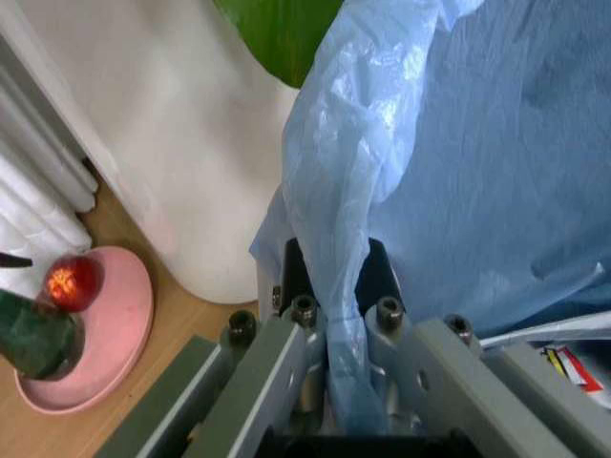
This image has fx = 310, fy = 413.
**Is pixel (112,339) more remote from the camera than pixel (579,106)?**
Yes

**Give me the direct distance from pixel (545,322) to pixel (76,405).**
565 millimeters

**From pixel (558,121), how far is pixel (579,106)?**
10 millimeters

**what depth is pixel (545,322) at**
197 millimeters

**How far is pixel (76,405) from where the picture was taken?**
446 millimeters

**Which is closer to where the photo was taken from, pixel (131,74) or pixel (494,163)?**
Pixel (494,163)

**Straight-line distance, pixel (112,339) to pixel (131,74)?**
362 millimeters

